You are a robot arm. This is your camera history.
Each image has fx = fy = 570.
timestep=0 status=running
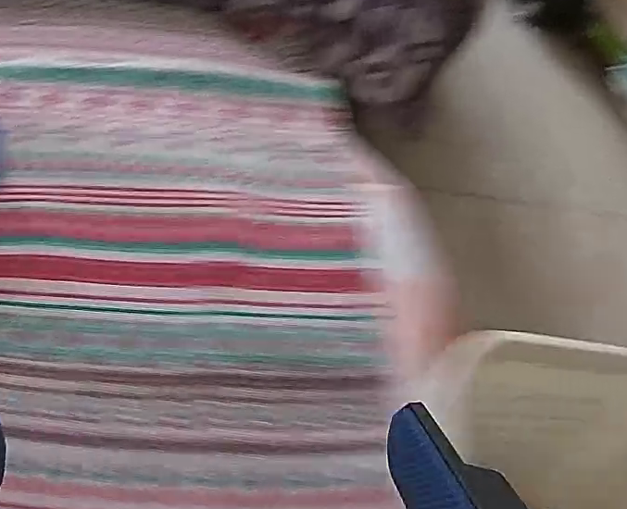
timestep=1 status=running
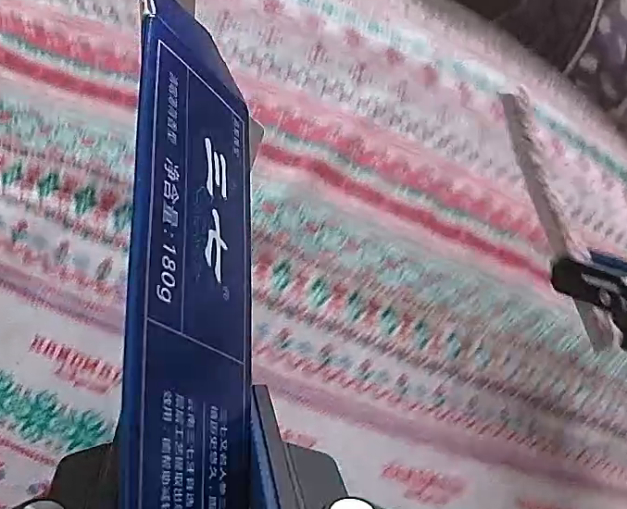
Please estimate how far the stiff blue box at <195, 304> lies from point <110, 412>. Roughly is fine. 112 millimeters
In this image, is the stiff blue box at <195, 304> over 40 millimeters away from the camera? yes
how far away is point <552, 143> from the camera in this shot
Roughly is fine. 395 millimeters
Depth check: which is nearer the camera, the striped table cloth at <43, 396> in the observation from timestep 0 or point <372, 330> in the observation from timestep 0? the striped table cloth at <43, 396> in the observation from timestep 0
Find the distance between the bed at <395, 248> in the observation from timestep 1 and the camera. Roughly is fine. 279 millimeters
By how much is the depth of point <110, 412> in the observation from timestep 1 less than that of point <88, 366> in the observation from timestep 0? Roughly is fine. 40 millimeters
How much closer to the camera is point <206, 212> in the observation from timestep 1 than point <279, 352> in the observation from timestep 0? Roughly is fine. 142 millimeters
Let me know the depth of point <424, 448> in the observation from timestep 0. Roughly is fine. 103 millimeters
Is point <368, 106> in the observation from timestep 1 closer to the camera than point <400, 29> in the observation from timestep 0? yes
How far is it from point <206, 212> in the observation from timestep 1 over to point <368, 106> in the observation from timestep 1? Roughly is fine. 249 millimeters
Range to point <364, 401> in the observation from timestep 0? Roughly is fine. 237 millimeters
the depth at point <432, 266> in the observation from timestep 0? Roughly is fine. 316 millimeters
